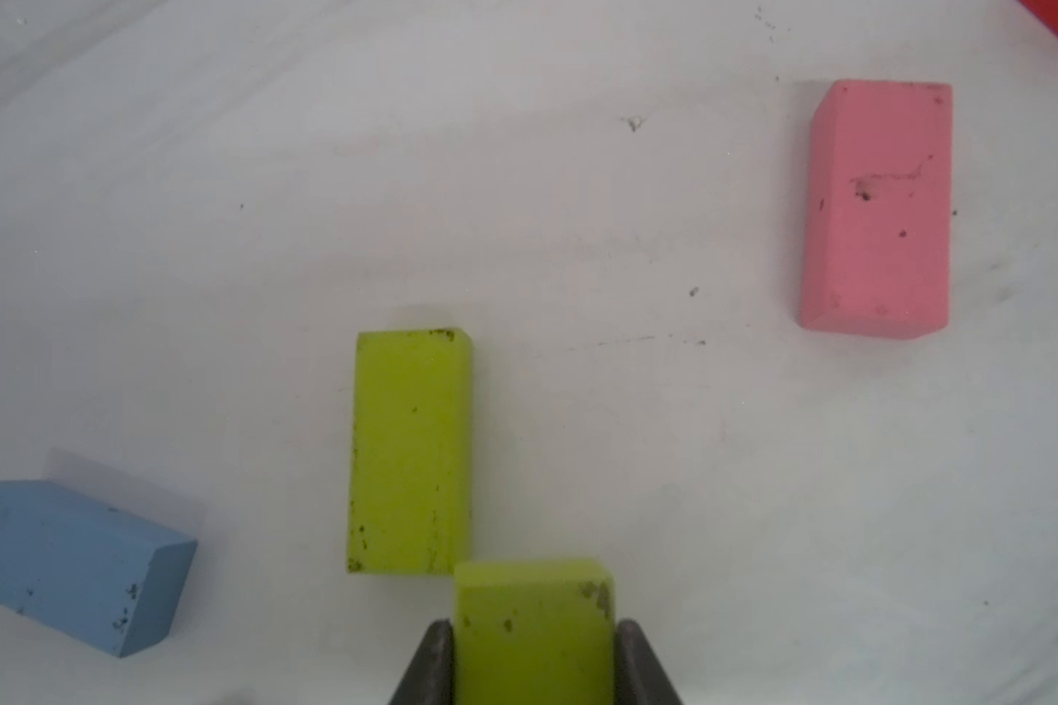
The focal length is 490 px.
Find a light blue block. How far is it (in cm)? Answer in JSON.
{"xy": [73, 561], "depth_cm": 13.8}
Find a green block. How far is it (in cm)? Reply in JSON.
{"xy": [408, 485], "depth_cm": 12.9}
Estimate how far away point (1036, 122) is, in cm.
13.5
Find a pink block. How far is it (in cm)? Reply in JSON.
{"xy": [875, 288], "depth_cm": 12.0}
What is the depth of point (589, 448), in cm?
13.8
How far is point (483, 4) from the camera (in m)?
0.163
